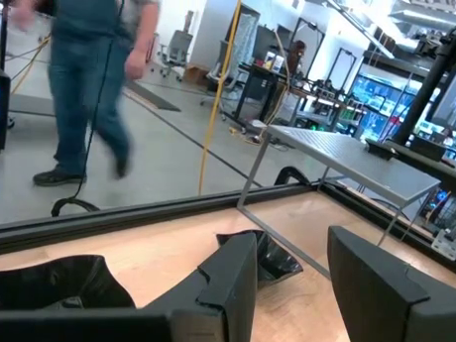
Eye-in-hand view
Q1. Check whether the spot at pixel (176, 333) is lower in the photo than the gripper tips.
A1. yes

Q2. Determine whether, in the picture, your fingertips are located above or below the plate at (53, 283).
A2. above

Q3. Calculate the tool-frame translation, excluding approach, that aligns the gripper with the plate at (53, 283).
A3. left by 0.180 m, then down by 0.112 m

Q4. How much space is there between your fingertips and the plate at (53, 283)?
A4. 0.243 m

